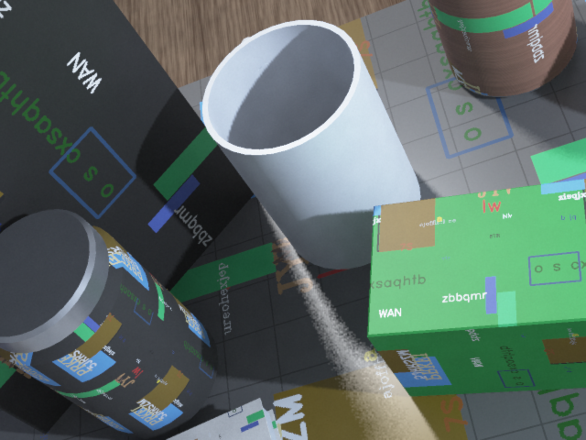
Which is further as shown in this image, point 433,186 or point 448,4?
point 433,186

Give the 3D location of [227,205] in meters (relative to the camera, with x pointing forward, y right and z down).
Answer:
(0.526, -0.039, -0.008)

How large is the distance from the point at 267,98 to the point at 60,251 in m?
0.145

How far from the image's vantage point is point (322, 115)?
0.498m

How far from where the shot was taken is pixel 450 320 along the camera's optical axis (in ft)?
1.204

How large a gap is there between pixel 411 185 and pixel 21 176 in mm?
201

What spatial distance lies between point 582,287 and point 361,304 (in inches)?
5.64

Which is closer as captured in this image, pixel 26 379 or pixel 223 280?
pixel 26 379

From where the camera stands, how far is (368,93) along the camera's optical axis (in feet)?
1.365

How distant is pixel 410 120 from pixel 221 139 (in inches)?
5.94

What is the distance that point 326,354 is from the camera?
463mm

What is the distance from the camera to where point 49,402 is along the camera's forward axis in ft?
1.618

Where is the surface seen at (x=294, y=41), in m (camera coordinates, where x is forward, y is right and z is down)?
(0.449, 0.001, -0.090)

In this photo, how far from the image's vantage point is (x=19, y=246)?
40.5cm

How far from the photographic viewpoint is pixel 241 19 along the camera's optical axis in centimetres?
186.5

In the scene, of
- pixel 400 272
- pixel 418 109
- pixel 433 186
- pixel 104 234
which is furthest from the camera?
pixel 418 109

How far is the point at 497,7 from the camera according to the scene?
0.445 m

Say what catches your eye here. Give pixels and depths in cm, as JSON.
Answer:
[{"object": "jar", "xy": [100, 326], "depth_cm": 38.9}]
